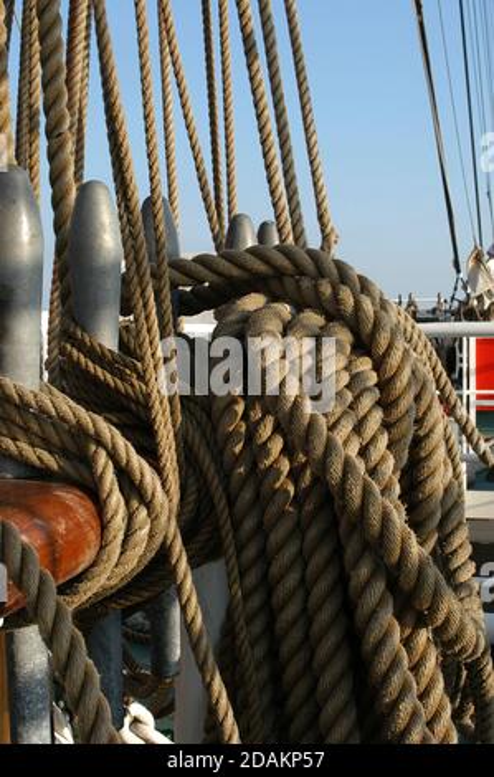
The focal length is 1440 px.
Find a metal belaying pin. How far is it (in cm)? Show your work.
Position in the image: (103, 329)
Endpoints: (93, 181), (118, 726)
Span in the image = sqrt((118 - 93)^2 + (726 - 181)^2) = 546 px
Real span: about 43.0 cm
Distance = focal length * real span / span in the image = 1440 * 43.0 / 546 = 113.4 cm
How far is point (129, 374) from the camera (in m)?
1.166
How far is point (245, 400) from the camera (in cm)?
117.4
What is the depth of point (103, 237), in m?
1.133
